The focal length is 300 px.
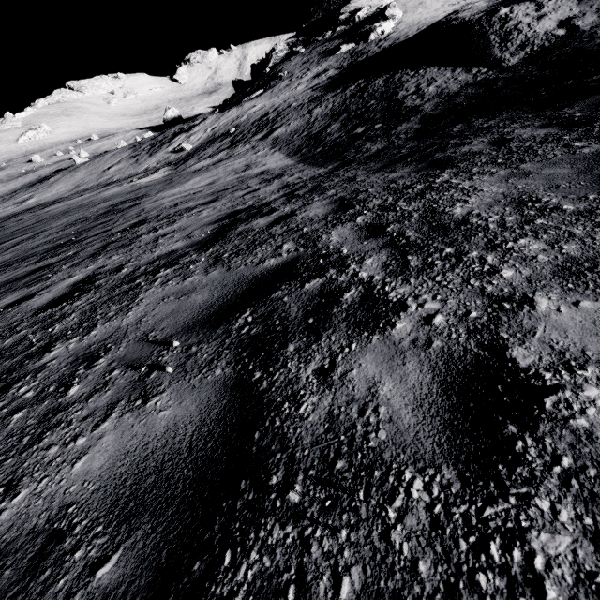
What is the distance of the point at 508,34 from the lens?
1480 centimetres

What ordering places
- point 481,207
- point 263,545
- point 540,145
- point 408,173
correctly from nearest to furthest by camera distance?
point 263,545
point 481,207
point 540,145
point 408,173

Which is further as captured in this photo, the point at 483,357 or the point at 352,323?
the point at 352,323

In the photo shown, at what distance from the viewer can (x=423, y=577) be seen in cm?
84

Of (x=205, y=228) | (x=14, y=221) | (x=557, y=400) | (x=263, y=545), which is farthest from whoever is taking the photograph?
(x=14, y=221)

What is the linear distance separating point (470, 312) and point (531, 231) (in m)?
1.21

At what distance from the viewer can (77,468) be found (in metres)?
1.50

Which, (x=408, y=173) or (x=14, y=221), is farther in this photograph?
(x=14, y=221)

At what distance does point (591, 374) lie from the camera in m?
1.21

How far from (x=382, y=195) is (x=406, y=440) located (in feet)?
13.1

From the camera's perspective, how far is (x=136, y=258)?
16.4 ft

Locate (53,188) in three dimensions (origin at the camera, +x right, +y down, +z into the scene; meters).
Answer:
(-23.62, -10.66, 28.80)

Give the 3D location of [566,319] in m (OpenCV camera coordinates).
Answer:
(1.33, 0.10, 1.50)

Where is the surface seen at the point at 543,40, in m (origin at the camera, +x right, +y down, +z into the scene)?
(10.94, -11.66, 13.49)

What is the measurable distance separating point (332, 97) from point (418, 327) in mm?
22611

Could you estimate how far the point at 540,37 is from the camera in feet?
45.1

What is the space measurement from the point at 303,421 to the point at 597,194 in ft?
10.5

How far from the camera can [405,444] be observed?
3.84ft

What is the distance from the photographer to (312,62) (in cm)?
3706

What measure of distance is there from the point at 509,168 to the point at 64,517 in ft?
17.4

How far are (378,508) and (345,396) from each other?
0.50 m

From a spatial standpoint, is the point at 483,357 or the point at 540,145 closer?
the point at 483,357

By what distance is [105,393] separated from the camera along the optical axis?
1972 millimetres
